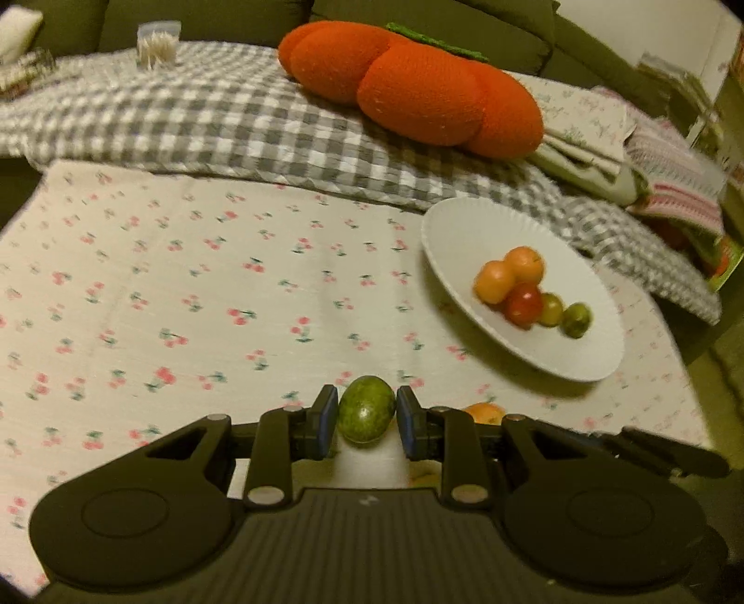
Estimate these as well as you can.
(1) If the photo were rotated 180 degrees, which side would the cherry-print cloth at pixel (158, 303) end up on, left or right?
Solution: right
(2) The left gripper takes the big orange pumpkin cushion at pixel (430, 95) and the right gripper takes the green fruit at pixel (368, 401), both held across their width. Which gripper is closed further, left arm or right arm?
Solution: right arm
